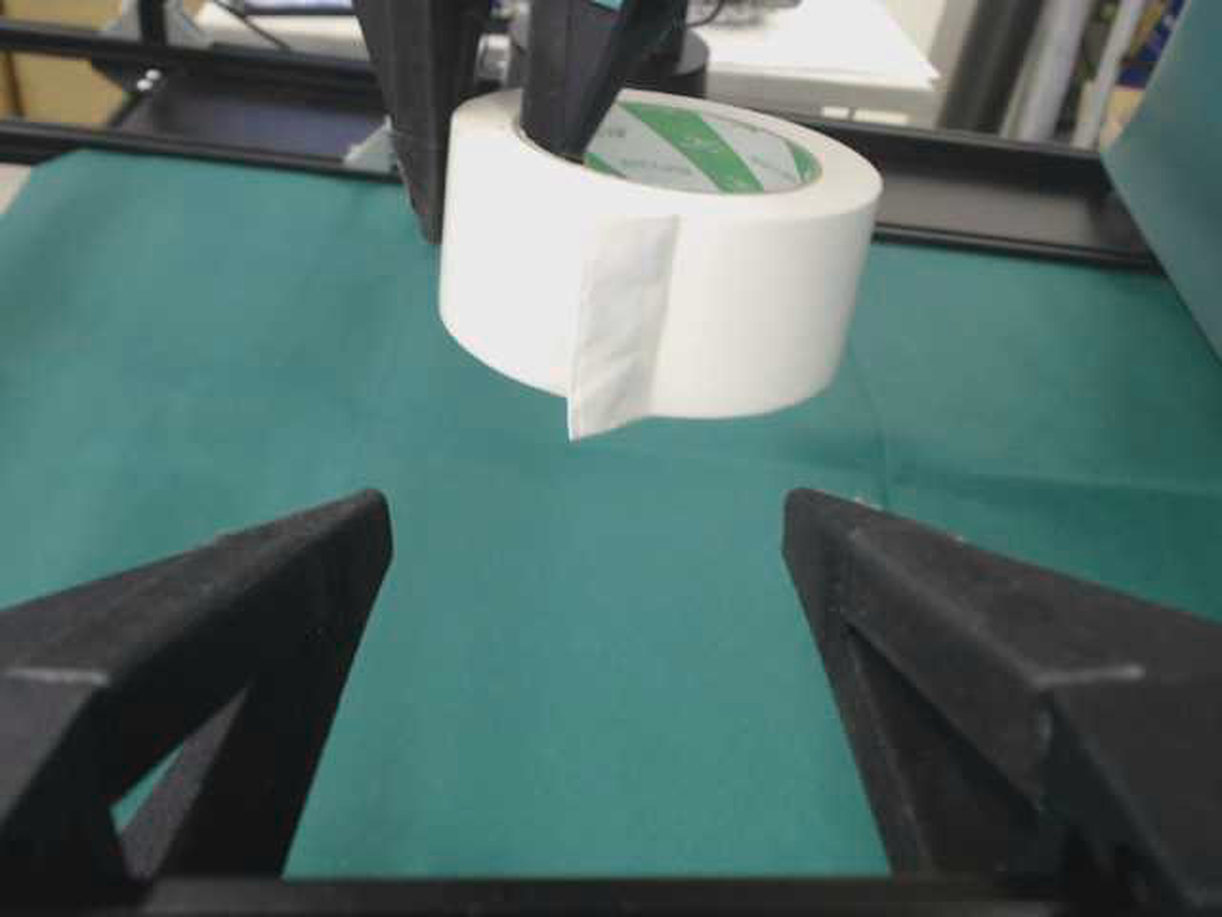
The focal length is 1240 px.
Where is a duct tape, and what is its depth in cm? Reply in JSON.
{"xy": [659, 258], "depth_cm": 27.1}
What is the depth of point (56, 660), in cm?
9.1
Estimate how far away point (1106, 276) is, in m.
0.774
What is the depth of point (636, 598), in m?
0.490
